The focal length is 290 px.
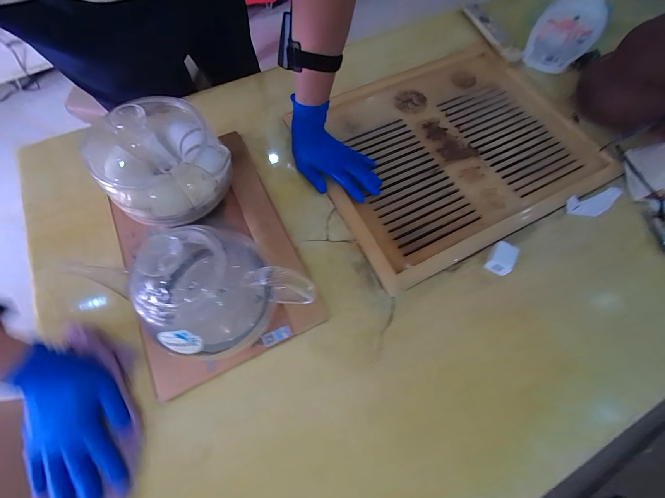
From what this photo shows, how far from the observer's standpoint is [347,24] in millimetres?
371

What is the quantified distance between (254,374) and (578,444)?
389mm

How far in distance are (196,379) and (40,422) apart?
0.156 meters

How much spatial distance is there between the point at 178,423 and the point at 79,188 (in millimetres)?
405

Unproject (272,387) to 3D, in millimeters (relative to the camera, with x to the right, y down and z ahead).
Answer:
(-80, 185, 384)

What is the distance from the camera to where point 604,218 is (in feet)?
1.537

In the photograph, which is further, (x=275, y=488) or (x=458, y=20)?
(x=458, y=20)

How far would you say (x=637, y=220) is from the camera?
17.57 inches

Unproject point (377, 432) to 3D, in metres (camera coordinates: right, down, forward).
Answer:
(0.055, 0.222, 0.347)

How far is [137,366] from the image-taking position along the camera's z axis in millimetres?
362

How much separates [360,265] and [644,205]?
46.6 centimetres

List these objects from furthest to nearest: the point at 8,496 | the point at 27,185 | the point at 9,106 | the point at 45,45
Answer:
the point at 9,106 → the point at 8,496 → the point at 27,185 → the point at 45,45

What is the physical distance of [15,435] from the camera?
0.656m

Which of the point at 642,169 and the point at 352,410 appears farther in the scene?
the point at 642,169

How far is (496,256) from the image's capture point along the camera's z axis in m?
0.407

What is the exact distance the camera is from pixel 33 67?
1.218 m

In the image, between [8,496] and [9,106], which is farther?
[9,106]

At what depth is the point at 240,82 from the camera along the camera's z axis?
1.880 ft

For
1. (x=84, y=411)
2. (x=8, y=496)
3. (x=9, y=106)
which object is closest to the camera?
(x=84, y=411)

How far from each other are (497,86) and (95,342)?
0.794 metres

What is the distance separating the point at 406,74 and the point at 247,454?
2.338 ft

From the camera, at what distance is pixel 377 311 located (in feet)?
1.336

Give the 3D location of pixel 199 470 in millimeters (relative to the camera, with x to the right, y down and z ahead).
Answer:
(-157, 263, 340)
